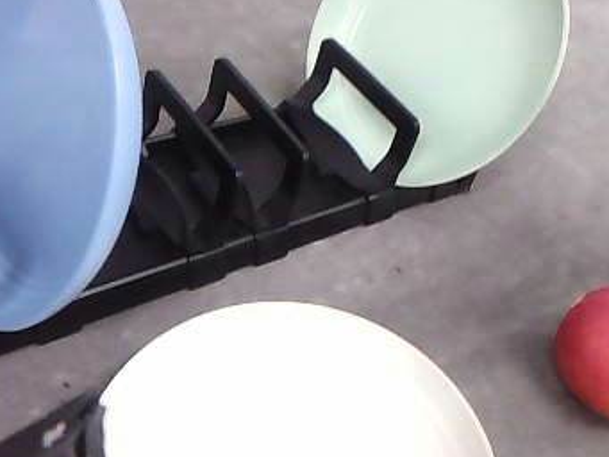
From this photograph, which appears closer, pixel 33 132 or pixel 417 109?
pixel 33 132

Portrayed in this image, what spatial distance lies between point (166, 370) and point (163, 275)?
0.223 ft

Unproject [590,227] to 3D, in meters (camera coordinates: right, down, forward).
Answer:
(0.221, -0.001, 0.612)

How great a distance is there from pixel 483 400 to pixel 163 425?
18.6 cm

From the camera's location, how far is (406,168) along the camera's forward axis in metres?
0.56

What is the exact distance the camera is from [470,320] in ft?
1.70

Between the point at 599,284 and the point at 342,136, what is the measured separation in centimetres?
21.5

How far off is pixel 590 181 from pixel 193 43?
34.6 centimetres

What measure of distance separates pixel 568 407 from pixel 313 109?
10.97 inches

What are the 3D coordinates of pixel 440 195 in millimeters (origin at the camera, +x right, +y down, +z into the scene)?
(101, -25, 597)

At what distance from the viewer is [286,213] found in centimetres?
50.6

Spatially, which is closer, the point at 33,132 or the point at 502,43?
the point at 33,132

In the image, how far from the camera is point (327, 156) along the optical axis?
1.899 feet

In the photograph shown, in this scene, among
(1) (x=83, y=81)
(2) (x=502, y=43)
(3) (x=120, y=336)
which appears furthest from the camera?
(2) (x=502, y=43)

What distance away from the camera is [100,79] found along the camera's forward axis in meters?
0.38

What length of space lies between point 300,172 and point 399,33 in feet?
0.58

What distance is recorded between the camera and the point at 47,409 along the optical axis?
1.382 feet

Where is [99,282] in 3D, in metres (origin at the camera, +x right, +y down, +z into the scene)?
(-0.111, 0.030, 0.456)

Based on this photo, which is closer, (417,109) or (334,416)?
(334,416)

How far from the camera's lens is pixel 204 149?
47.9 cm

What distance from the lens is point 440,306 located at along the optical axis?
0.52m

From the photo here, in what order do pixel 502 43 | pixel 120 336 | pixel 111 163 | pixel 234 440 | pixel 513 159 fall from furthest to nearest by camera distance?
pixel 513 159, pixel 502 43, pixel 120 336, pixel 234 440, pixel 111 163

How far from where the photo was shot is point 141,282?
1.533 feet
